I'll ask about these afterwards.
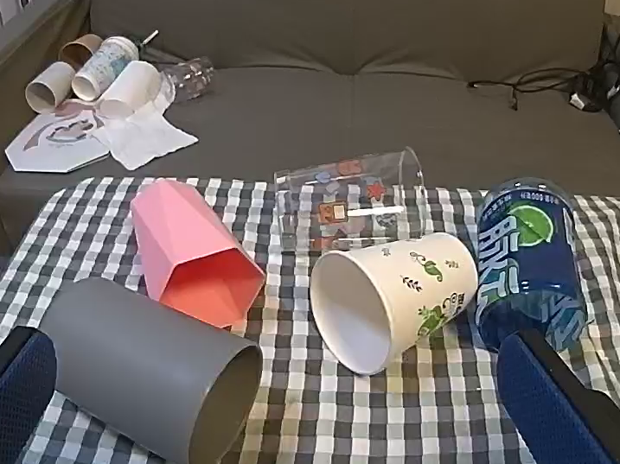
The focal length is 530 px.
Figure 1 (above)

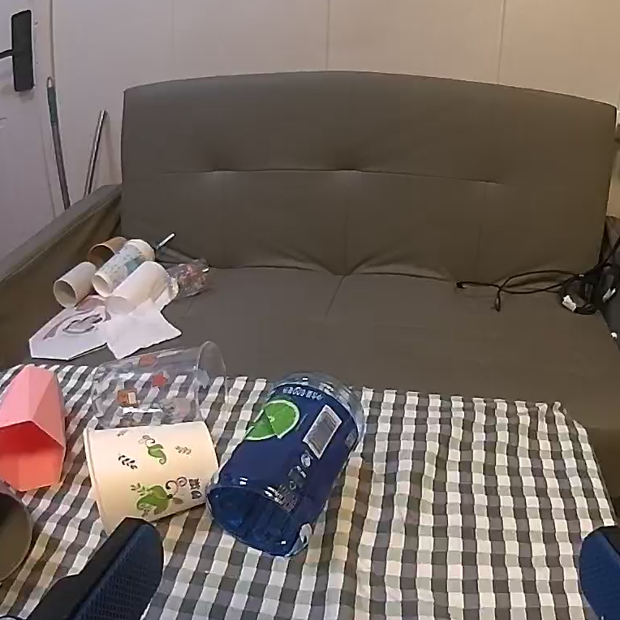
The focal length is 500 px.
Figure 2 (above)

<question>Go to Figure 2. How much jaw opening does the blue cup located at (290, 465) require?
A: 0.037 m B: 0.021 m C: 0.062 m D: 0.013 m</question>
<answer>C</answer>
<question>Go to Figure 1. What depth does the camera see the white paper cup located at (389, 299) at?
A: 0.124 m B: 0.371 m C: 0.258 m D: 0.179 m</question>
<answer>C</answer>
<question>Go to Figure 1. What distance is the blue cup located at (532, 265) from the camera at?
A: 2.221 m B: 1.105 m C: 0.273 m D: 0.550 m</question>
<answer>C</answer>
